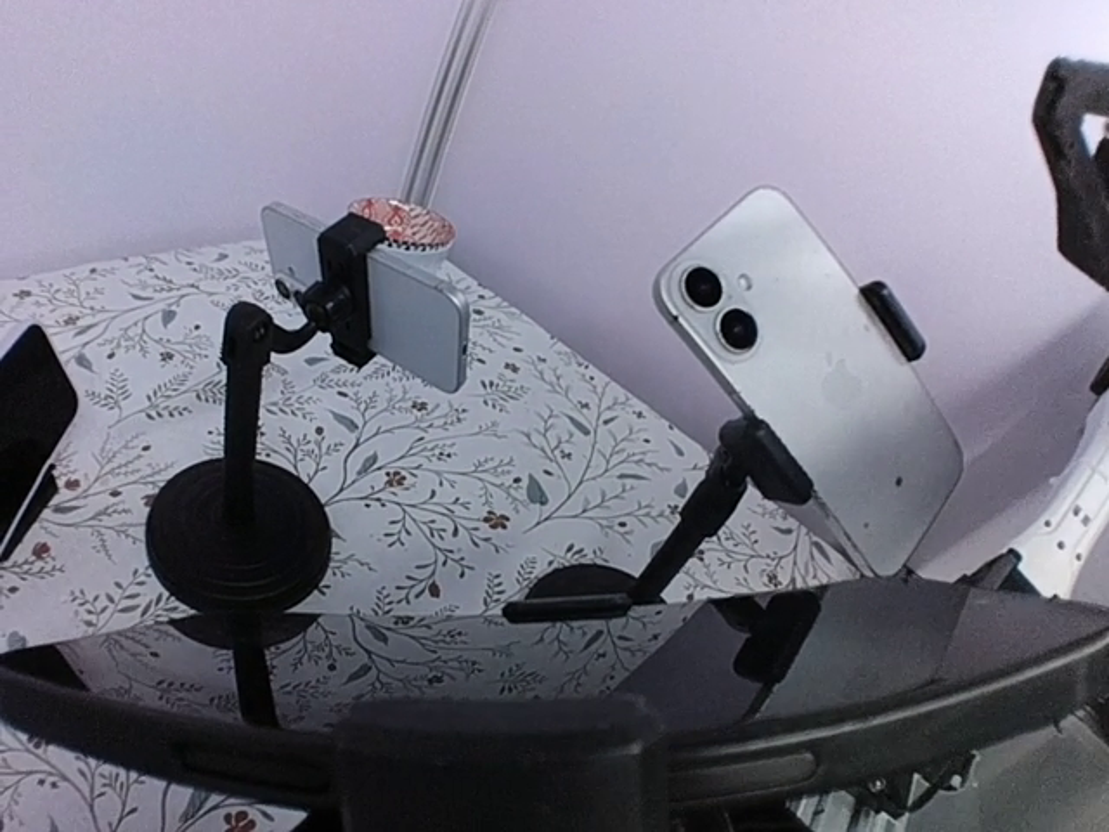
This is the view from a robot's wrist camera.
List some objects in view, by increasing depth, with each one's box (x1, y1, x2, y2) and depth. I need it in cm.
- white smartphone: [655, 189, 963, 575], 18.9 cm
- black phone stand: [503, 416, 813, 622], 19.4 cm
- silver smartphone: [262, 203, 470, 392], 28.5 cm
- black phone stand: [146, 215, 385, 614], 29.2 cm
- red patterned bowl: [348, 198, 456, 260], 63.5 cm

